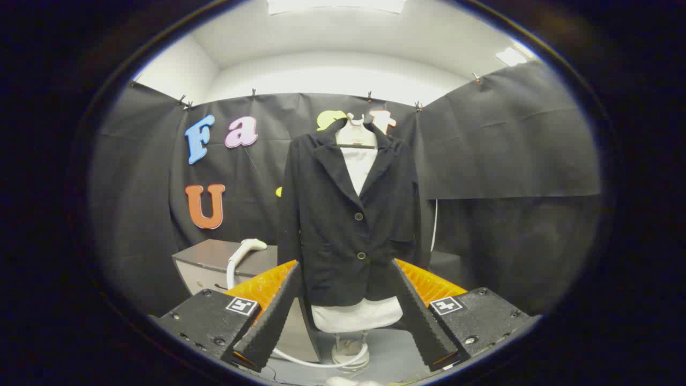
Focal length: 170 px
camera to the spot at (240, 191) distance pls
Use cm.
roughly 76.0 cm
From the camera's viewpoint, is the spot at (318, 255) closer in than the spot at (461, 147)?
yes
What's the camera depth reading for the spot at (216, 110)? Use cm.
roughly 66.7 cm
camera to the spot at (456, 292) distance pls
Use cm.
roughly 7.7 cm
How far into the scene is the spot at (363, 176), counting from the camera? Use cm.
roughly 48.1 cm
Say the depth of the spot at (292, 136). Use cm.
roughly 83.8 cm
